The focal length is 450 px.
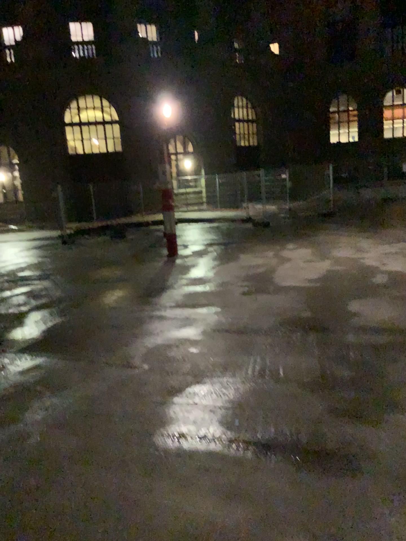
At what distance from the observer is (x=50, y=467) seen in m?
2.37

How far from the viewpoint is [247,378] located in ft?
10.9

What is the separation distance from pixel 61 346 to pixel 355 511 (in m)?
3.16

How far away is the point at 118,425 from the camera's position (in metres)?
2.76

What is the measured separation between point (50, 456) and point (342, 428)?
1.63m

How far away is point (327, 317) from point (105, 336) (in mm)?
2284

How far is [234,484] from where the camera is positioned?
212 centimetres

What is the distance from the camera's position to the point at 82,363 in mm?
3830

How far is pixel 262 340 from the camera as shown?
13.6ft

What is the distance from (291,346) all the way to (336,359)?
1.52 ft

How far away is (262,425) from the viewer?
8.69ft

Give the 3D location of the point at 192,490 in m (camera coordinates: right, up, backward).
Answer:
(-0.05, -1.05, -2.10)

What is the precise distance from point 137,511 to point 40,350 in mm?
2598

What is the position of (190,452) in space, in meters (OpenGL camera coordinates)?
(-0.06, -1.00, -2.41)

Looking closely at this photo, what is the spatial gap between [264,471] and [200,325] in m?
2.55

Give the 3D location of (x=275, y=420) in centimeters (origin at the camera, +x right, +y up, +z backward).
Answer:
(43, -93, -269)

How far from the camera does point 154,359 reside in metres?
3.82

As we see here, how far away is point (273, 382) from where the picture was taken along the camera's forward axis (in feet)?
10.6
